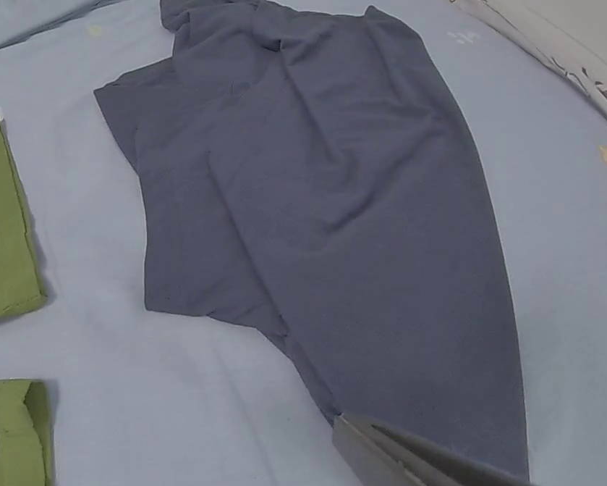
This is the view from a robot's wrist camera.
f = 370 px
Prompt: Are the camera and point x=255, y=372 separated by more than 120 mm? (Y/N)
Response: Y.

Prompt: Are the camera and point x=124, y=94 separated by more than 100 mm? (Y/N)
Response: Y.

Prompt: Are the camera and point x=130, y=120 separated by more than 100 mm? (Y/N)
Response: Y.

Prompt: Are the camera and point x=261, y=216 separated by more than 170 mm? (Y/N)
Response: Y.

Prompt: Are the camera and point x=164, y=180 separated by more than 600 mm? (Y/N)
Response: N.

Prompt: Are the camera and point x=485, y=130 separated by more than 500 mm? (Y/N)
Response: N.

